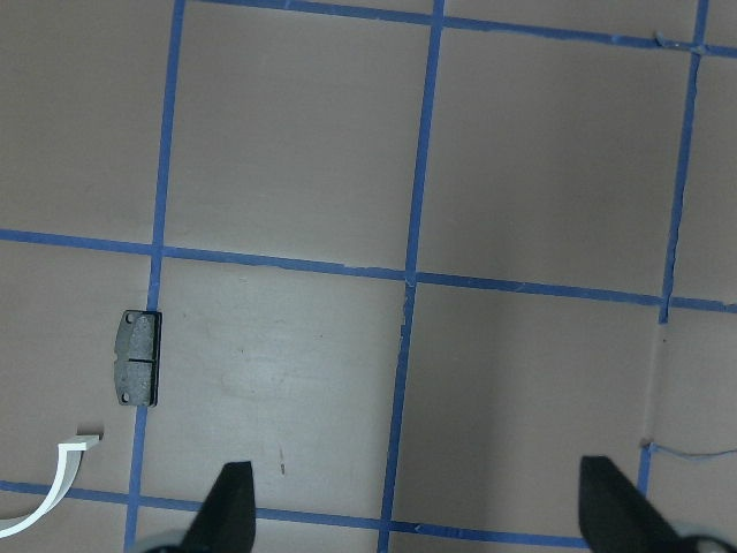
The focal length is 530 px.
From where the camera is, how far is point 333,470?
0.51m

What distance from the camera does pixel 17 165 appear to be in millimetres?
500

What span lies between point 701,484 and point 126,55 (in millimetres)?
683

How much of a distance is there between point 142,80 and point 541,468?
527mm

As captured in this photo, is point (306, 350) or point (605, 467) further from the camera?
point (306, 350)

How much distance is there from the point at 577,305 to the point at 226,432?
35.5 centimetres

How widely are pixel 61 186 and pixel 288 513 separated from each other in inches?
14.86

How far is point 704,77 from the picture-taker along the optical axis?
19.65 inches

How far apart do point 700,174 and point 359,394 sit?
0.38 m

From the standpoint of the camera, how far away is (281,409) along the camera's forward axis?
508 mm

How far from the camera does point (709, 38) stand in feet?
1.63

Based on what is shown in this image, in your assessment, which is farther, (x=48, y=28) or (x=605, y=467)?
(x=48, y=28)

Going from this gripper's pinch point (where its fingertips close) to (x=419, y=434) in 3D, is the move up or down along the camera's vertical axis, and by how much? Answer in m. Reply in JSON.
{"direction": "down", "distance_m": 0.094}

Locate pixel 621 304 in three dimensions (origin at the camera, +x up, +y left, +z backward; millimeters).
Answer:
(-28, -235, -505)

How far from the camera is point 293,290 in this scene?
505 millimetres

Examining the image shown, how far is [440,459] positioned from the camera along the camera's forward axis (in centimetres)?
50.9

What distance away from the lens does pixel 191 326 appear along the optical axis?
1.658 ft

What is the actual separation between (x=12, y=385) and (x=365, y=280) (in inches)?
13.84

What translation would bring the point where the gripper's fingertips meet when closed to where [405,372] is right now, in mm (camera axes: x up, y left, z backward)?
(-34, -19, -347)

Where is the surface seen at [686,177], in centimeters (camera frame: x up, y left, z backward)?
(9.2, -29.6, -50.2)

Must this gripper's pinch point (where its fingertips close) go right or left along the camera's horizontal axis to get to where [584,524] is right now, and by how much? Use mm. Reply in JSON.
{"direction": "right", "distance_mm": 44}

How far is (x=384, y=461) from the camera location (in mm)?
509

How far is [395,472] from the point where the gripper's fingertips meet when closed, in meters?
0.37

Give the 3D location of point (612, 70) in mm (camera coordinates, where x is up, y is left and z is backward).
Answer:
(192, -224, -499)

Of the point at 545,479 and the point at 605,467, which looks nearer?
the point at 605,467
